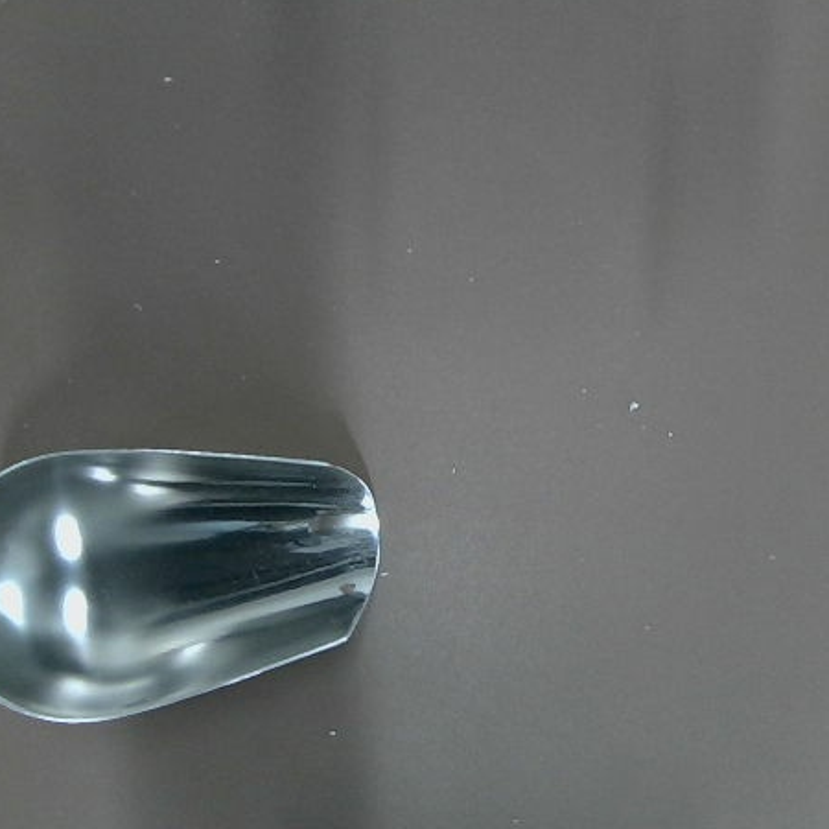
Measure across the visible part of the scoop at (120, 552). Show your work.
Physical span ≈ 9.6 cm
Edge pixels: (120, 450), (120, 715)
Span in pixels = 715 − 450 = 265 px
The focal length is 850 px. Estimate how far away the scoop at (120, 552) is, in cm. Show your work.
Depth = focal length × physical span / span in pixels = 850 × 9.6 / 265 = 30.8 cm
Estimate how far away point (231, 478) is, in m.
0.312
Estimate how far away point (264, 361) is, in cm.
31.3
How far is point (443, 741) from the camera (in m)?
0.341
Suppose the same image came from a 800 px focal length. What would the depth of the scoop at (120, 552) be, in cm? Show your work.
Depth = focal length × physical span / span in pixels = 800 × 9.6 / 265 = 29.0 cm
